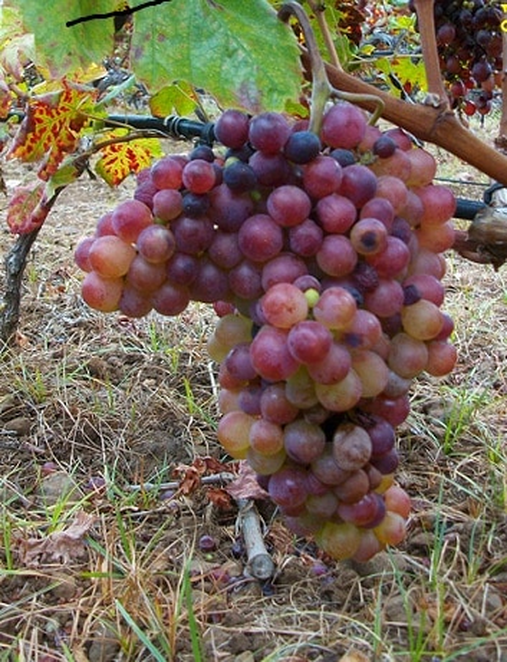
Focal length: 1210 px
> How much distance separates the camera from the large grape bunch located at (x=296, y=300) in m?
It's roughly 0.454 m from the lens.
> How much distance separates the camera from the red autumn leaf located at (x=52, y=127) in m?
It's roughly 0.704 m from the lens.
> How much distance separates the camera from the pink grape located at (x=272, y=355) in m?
It's roughly 0.457 m from the lens.
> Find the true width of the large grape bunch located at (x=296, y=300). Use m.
That'd be about 0.142 m.
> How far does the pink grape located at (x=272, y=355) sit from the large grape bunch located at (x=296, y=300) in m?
Roughly 0.023 m.
